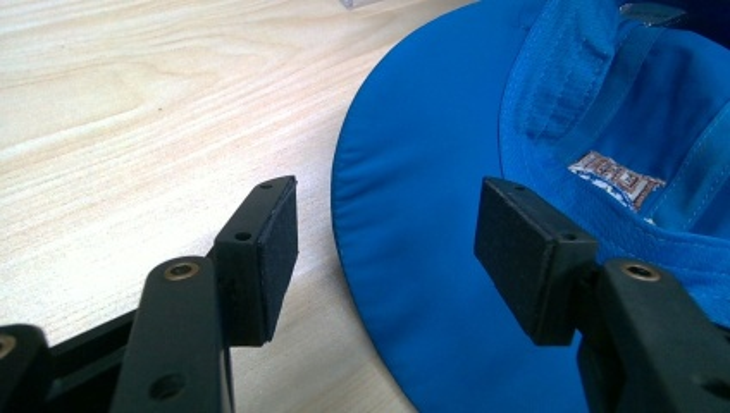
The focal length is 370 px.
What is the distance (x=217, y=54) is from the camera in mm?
162

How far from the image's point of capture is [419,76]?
0.14 m

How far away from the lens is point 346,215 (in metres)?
0.12

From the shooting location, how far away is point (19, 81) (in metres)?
0.14

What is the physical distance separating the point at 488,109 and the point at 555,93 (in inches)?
1.40

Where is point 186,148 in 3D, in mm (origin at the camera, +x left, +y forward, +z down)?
(66, 138, -21)

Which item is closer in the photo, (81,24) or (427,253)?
(427,253)

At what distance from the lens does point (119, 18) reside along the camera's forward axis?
6.49 inches

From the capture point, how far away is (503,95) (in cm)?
15.1

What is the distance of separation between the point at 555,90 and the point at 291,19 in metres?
0.12

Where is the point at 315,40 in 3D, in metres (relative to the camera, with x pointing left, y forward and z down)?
(0.022, 0.174, -0.077)

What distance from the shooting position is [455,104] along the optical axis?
142 mm

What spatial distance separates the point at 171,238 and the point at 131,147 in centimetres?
4.1

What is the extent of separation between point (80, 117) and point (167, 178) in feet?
0.14

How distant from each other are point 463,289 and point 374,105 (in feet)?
0.22

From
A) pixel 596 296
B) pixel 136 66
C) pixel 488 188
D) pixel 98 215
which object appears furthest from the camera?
pixel 136 66

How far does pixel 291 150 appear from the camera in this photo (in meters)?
0.14

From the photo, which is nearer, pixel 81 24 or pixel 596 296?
pixel 596 296

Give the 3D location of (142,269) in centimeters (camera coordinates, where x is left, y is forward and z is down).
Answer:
(6.9, 11.6, 2.0)

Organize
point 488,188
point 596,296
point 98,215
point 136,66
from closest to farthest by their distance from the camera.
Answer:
point 596,296
point 488,188
point 98,215
point 136,66

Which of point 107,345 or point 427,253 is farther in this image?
point 427,253

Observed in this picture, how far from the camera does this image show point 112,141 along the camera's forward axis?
0.14m

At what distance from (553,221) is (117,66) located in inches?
6.70
